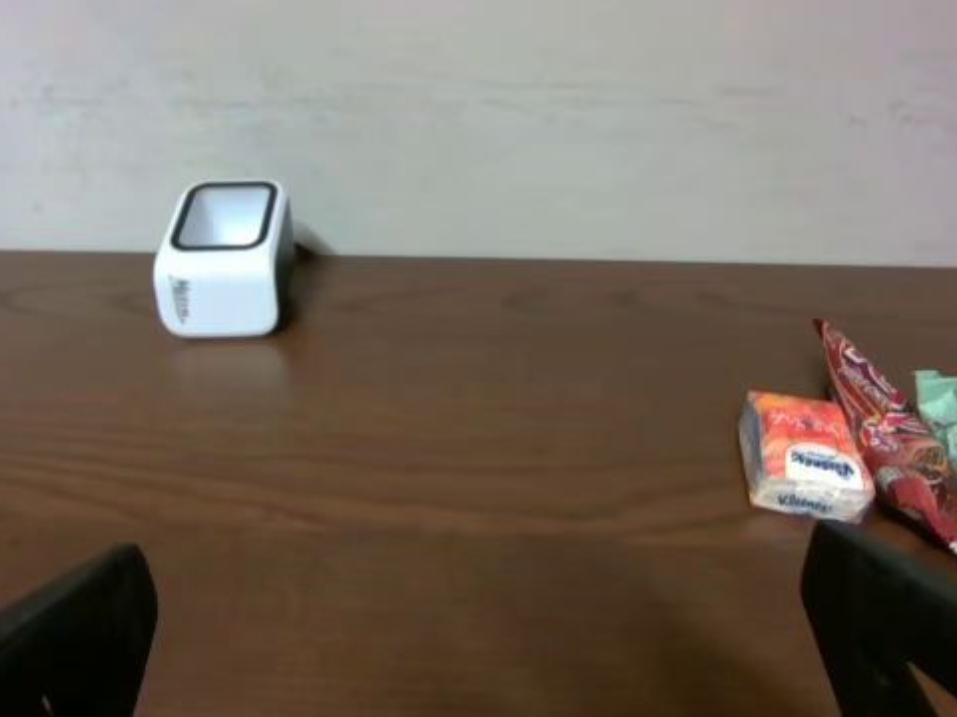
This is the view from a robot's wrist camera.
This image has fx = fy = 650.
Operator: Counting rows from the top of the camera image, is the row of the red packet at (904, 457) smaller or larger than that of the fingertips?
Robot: smaller
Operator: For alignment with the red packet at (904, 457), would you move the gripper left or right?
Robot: right
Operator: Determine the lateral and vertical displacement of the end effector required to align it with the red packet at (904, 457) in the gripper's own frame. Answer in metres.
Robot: right 0.231 and down 0.117
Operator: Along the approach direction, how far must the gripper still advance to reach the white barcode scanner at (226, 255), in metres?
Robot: 0.381
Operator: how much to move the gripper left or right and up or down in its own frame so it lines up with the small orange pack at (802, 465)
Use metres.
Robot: right 0.169 and down 0.113
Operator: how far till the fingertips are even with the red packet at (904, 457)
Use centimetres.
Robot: 21.5
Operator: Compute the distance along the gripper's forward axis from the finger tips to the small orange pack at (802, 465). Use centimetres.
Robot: 20.0
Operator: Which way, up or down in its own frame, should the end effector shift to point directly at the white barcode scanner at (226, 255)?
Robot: down
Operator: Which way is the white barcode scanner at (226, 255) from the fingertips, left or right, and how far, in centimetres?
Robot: left 17.3
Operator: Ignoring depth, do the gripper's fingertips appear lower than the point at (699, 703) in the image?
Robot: no
